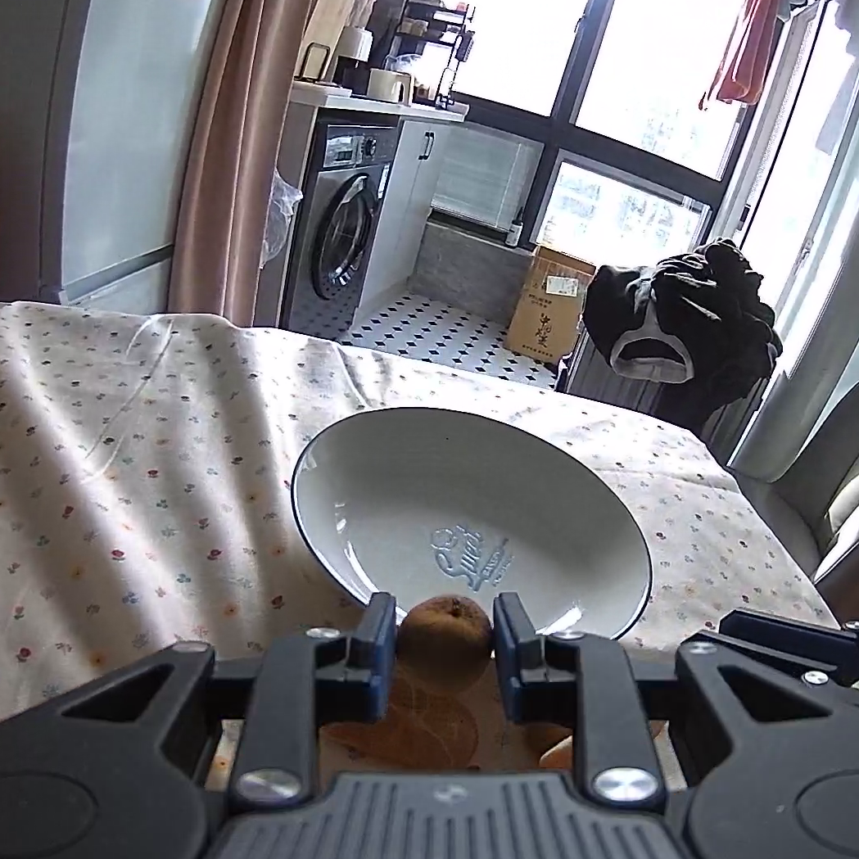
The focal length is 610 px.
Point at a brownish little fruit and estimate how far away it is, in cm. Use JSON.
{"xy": [443, 641], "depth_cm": 12.8}
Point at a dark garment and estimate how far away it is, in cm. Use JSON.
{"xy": [689, 323], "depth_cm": 116.7}
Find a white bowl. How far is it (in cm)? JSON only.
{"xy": [415, 504], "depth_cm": 37.4}
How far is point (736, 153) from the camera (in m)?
2.18
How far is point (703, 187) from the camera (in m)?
2.37
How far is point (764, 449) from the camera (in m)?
1.29
